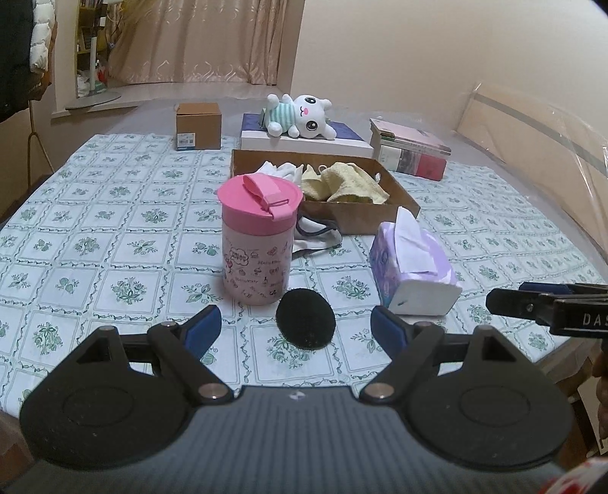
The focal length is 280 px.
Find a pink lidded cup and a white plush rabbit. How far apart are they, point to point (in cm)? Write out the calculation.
Pink lidded cup: pixel (258, 239), depth ≈ 29.1 cm
White plush rabbit: pixel (300, 118), depth ≈ 67.8 cm
Difference in the image plane ≈ 31.6 cm
Depth difference = 67.8 - 29.1 = 38.7 cm
Straight-line distance = √(difference in the image plane² + depth difference²) = √(31.6² + 38.7²) = 50.0 cm
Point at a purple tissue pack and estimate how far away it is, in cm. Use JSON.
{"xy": [412, 270], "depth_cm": 33.0}
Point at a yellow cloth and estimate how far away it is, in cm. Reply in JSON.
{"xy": [345, 186], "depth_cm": 47.8}
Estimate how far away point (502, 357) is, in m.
0.068
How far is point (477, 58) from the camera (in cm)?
136.3
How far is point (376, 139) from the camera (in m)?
0.792
